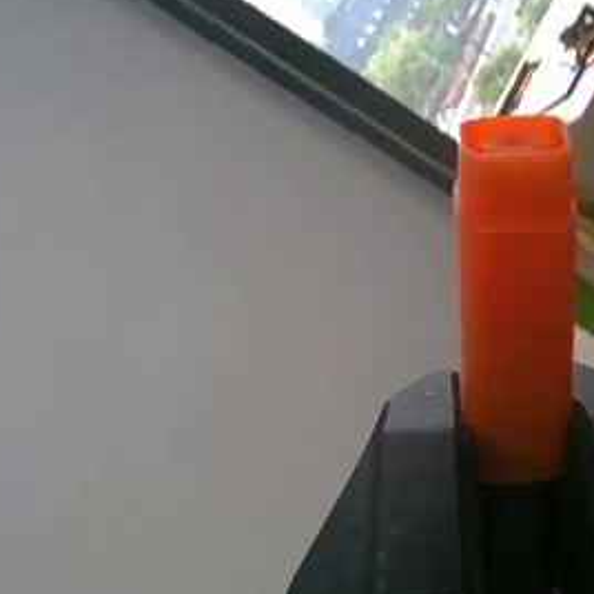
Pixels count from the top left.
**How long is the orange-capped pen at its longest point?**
Roughly 0.035 m.

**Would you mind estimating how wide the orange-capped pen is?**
Roughly 0.010 m.

